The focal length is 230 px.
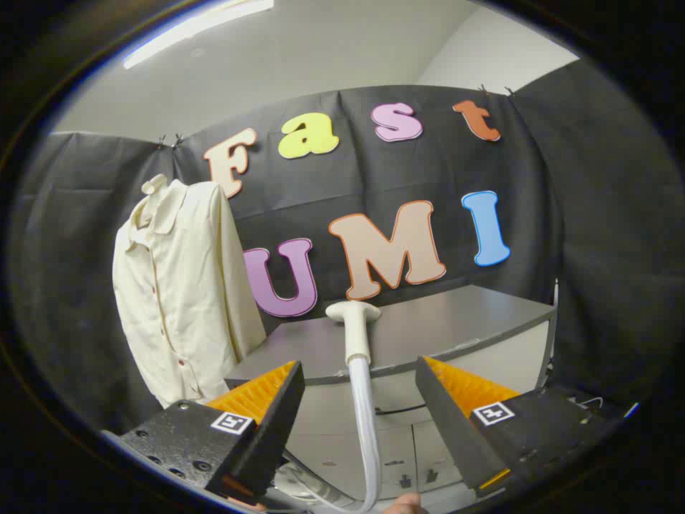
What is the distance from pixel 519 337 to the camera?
25.1 centimetres

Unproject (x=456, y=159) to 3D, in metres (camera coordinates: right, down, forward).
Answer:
(0.435, -0.445, 0.743)

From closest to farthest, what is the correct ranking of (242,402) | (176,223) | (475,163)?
(242,402) < (176,223) < (475,163)

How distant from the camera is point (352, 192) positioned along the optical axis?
788 mm

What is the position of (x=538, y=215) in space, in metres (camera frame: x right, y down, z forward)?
(0.796, -0.208, 0.670)

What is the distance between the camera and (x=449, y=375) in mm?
99

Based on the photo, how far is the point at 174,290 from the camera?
0.35 metres

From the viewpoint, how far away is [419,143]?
0.76m

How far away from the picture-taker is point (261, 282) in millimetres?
833

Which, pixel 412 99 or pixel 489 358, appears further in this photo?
pixel 412 99

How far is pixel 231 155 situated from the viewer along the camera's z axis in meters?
0.84

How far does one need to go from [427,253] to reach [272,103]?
1.05 m

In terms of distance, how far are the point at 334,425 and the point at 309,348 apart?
0.18 m

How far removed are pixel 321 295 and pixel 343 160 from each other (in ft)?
1.87

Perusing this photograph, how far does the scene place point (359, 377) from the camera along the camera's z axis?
0.24m

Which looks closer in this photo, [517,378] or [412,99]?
[517,378]

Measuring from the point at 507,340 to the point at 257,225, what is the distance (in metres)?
0.85

